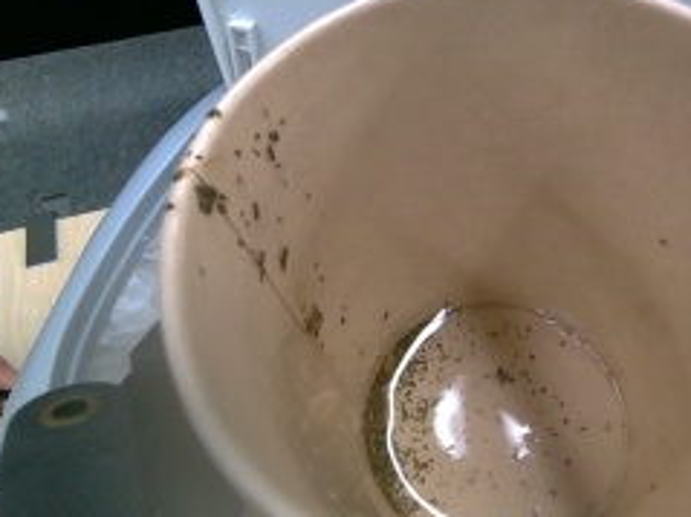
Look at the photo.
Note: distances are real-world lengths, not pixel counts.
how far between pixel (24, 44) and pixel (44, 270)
103 cm.
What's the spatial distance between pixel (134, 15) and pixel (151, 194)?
129 cm.
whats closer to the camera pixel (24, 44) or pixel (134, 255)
Pixel (134, 255).
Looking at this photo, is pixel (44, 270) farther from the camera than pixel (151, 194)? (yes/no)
Yes.
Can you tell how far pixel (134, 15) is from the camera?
132 cm.
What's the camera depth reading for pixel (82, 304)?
17 cm.
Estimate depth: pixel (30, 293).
47 cm.
